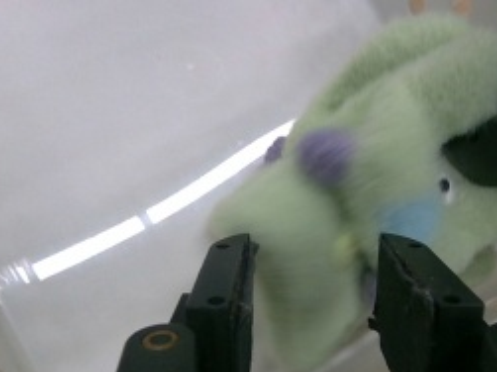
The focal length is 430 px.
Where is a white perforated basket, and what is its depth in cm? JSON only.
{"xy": [56, 111], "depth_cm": 15.3}
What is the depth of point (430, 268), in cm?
8.1
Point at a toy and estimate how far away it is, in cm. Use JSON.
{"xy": [361, 183], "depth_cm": 11.7}
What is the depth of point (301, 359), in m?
0.130
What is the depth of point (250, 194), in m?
0.113
